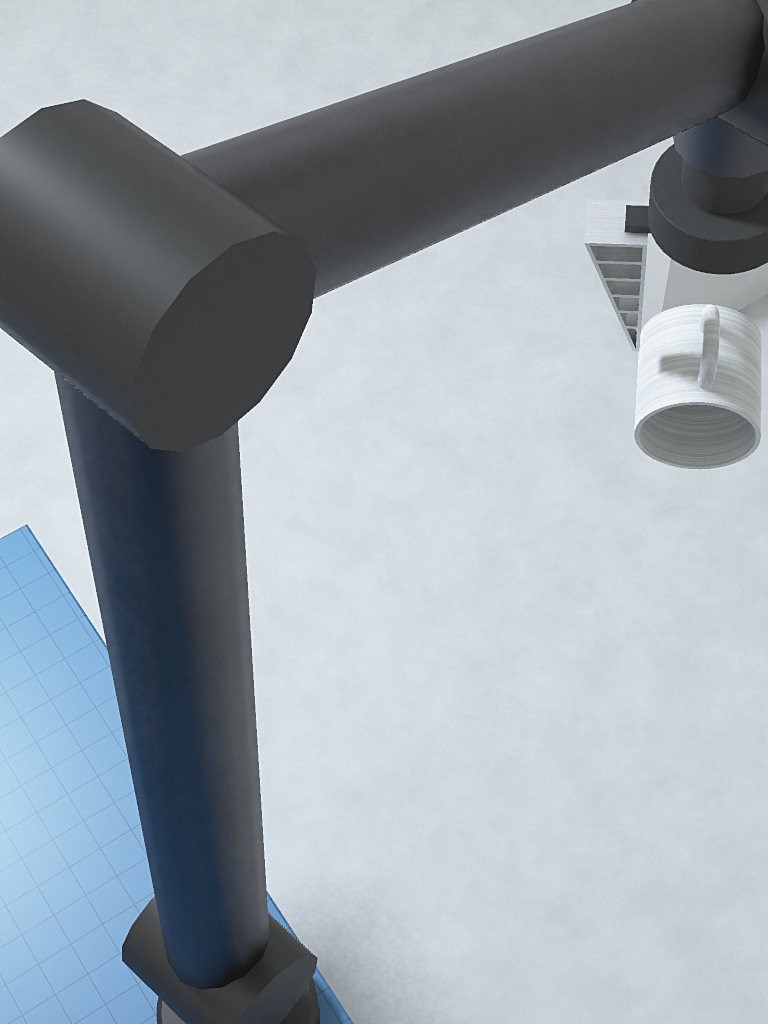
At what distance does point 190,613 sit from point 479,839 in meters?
1.249

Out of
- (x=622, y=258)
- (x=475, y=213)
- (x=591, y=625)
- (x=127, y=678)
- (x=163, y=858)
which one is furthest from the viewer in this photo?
(x=591, y=625)

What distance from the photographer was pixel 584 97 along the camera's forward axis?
0.675m

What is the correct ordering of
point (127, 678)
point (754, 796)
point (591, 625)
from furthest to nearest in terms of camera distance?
1. point (591, 625)
2. point (754, 796)
3. point (127, 678)

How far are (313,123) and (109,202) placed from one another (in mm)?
106

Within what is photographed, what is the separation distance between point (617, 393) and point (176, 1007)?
1.338 metres

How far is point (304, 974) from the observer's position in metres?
1.016

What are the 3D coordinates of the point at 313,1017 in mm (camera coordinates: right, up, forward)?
(-47, -334, 1097)

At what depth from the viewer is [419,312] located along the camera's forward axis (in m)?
2.264

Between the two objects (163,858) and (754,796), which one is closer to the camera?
(163,858)

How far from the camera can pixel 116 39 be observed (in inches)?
101.58

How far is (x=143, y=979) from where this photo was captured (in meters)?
1.011

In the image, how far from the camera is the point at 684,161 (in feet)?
2.939

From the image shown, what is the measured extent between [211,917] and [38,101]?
1.873 m

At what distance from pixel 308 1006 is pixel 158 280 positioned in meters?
0.722

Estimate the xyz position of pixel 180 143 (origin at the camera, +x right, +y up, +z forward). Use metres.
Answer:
(-0.301, 0.544, 2.453)

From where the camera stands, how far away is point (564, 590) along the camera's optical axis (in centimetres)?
201.9

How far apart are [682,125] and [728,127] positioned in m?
0.095

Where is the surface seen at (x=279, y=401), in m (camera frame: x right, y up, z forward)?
(-0.138, 0.146, 2.189)

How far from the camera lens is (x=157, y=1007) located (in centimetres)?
110.5

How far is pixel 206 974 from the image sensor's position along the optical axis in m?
0.957

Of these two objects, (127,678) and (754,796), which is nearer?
(127,678)
